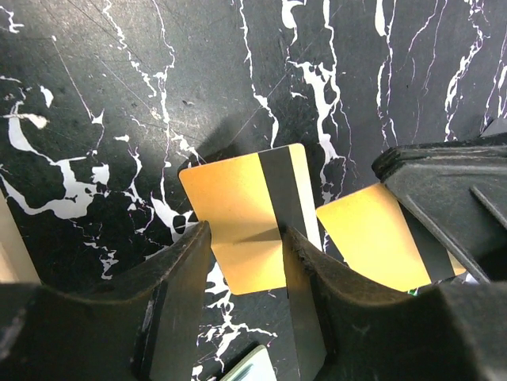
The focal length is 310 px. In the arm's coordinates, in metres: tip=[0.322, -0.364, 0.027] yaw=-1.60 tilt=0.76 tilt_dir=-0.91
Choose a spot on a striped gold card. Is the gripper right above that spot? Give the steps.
Striped gold card: at (252, 194)
Going straight down, the gripper lands at: (244, 232)
Gap right in the picture ≈ 0.000 m
Gap up in the picture ≈ 0.022 m
Picture right, in the arm's axes = (cos(yaw), sin(yaw)) = (cos(-1.60), sin(-1.60)) = (-0.029, -1.000)
Picture up, in the arm's axes = (-sin(yaw), cos(yaw)) = (1.000, -0.029)
Move = gap right · picture right + gap up · picture up = 0.000 · (-0.029, -1.000) + 0.022 · (1.000, -0.029) = (0.022, -0.001) m
New position = tip + move = (0.322, -0.364) + (0.022, -0.001) = (0.344, -0.365) m
Distance to move = √(0.022² + (-0.001)²) = 0.022 m
Lined up (within 0.02 m)? 0.022 ≥ 0.02, so no
